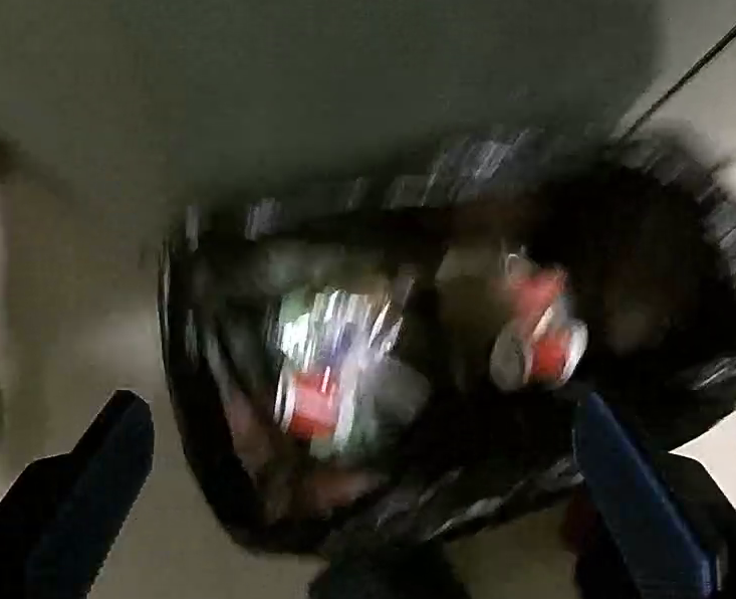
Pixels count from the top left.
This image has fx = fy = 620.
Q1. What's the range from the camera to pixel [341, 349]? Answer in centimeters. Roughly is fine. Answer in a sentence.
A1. Pixel [341, 349] has a depth from the camera of 62 cm.

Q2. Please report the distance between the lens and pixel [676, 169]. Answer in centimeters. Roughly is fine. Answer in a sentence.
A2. Pixel [676, 169] is at a depth of 39 cm.

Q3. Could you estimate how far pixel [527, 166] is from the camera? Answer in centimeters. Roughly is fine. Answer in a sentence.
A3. The depth at pixel [527, 166] is 39 cm.

